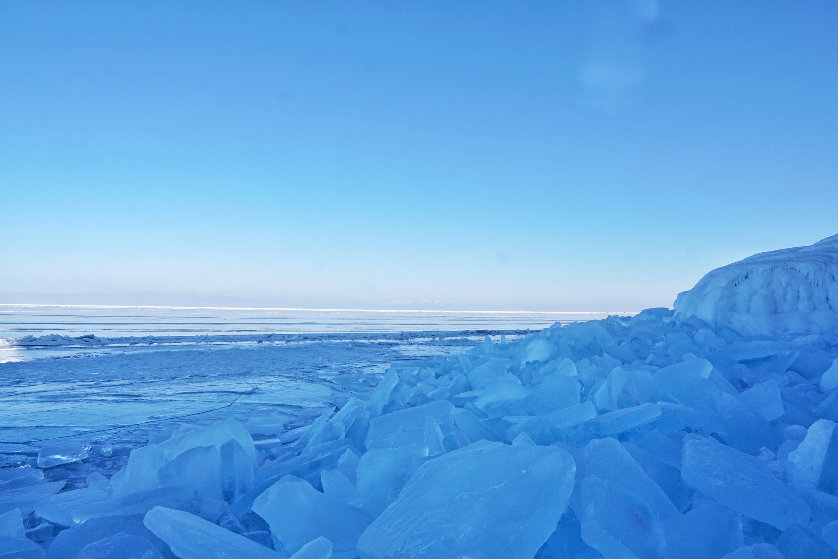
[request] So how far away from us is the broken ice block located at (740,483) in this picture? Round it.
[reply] 232 centimeters
